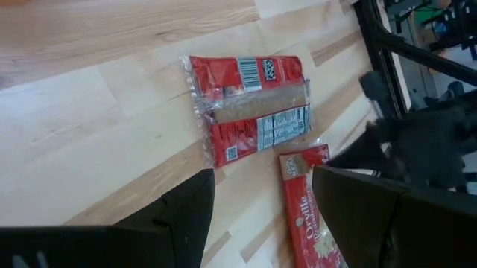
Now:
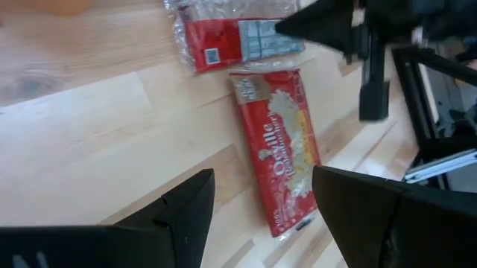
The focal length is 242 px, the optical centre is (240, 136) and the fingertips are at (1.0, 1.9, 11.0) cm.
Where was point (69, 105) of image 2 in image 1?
[21, 102]
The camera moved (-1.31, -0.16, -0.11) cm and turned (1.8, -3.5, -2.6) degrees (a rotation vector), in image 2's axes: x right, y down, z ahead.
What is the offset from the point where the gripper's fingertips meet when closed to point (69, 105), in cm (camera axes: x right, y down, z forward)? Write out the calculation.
Match in image 1: (21, 102)
Lens distortion: small
With the camera's turn undone = (21, 102) rotated by (-1.8, 3.5, 2.6) degrees = (49, 102)
Parallax in x = 49 - 69 = -20 px
Pixels from centre = 49 - 240 = -191 px
Depth = (focal length * move right - pixels from centre * move ahead) / parallax = (242 * (-1.31) - (-191) * (-0.11)) / (-20) = (-317.02 - 21.01) / (-20) = -338.03 / (-20) = 16.9 cm
Right of the camera: about -12.1 cm
Down from the camera: about -2.2 cm
From the fingertips = (right, down, depth) - fingertips = (-12.1, -2.2, 16.9) - (1.0, 1.9, 11.0) = (-13.1, -4.1, 5.9) cm
Between the fingers? no
